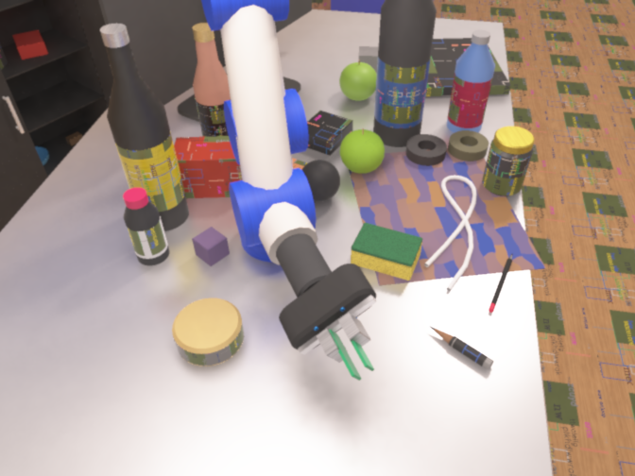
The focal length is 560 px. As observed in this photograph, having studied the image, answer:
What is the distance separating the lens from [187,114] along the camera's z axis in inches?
42.86

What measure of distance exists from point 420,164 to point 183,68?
0.44 meters

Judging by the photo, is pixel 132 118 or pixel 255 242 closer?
pixel 255 242

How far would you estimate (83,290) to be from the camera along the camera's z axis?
782 millimetres

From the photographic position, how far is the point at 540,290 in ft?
6.47

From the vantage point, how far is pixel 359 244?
78.8cm

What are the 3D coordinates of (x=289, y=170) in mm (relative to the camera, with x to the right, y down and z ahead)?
(-33, -81, 674)

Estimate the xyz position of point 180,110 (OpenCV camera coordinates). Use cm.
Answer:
(-26.6, -24.7, 109.7)

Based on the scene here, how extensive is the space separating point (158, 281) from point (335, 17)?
0.93m

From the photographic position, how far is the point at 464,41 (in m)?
1.28

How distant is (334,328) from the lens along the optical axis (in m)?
0.58

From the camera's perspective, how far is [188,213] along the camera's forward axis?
2.919 ft

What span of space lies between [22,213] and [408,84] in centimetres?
65.5

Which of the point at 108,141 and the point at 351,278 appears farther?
the point at 108,141

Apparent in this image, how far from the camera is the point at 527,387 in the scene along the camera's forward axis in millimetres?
659

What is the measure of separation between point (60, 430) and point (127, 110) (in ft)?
1.29

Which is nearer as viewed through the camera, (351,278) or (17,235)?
(351,278)
